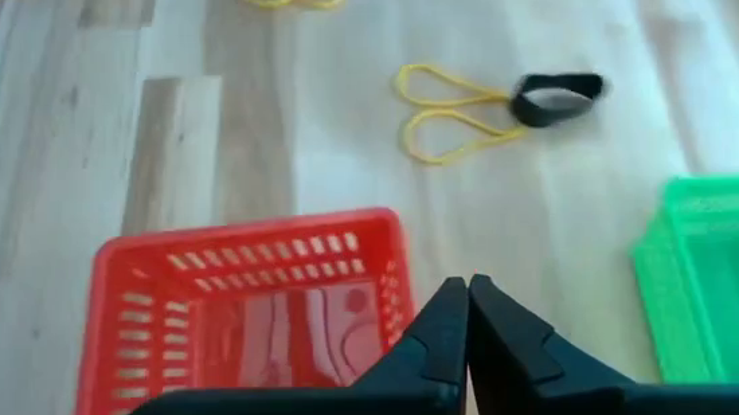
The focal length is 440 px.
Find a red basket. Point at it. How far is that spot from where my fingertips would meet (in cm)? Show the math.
Where the fingertips would meet: pixel (471, 294), depth ≈ 10.9 cm
Red basket: pixel (188, 285), depth ≈ 19.3 cm
Ahead = object depth - fingertip depth = 19.3 - 10.9 = 8.4 cm
Right of the fingertips ≈ -11.7 cm
Down from the fingertips ≈ 1.0 cm
Distance = √(ahead² + right² + down²) = √(8.4² + (-11.7)² + 1.0²) = 14.4 cm
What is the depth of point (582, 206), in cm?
23.8
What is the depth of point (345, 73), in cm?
26.0
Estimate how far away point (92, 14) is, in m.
0.265
